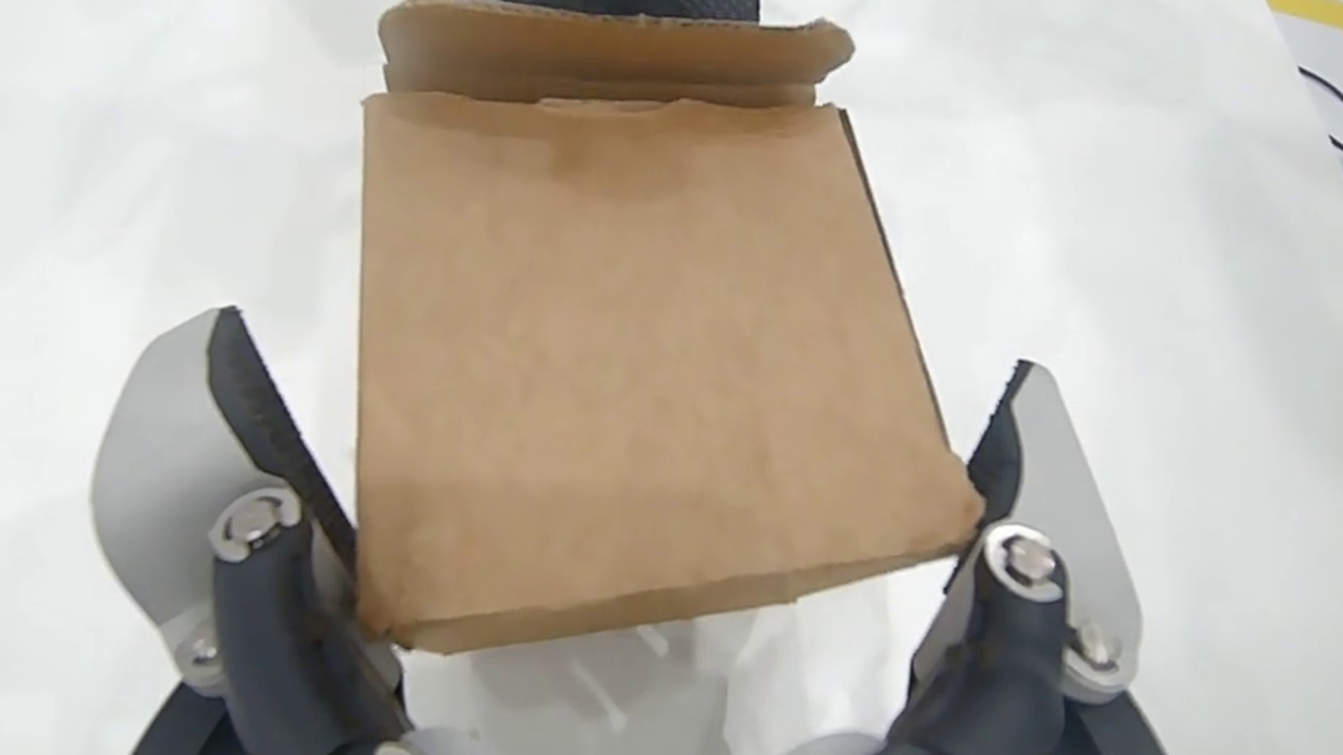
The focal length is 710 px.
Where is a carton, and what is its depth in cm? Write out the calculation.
Location: (616, 340)
Opposite edges: (359, 327), (909, 314)
Apparent span = √((909 - 359)² + (327 - 314)²) = 550 px
Real span ≈ 7.8 cm
Depth = focal length × real span / apparent span = 710 × 7.8 / 550 = 10.1 cm
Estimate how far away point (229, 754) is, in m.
0.08
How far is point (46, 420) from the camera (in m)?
0.16
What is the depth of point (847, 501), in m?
0.09
